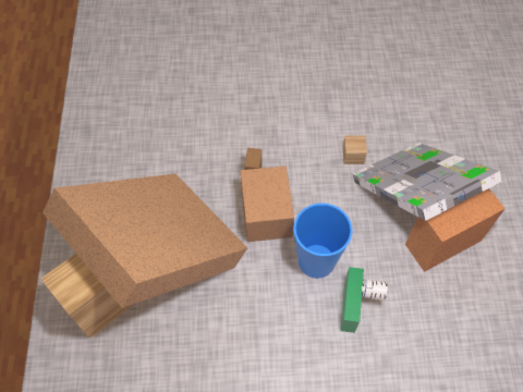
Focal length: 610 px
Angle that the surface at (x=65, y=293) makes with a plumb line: 90°
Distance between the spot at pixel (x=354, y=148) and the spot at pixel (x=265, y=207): 189 millimeters
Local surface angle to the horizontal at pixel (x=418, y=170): 40°
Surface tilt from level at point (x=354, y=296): 0°
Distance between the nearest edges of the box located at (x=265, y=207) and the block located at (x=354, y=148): 105 millimeters
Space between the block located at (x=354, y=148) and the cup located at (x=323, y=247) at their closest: 145 millimeters
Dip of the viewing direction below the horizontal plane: 61°
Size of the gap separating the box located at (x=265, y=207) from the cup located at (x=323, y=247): 18 millimeters
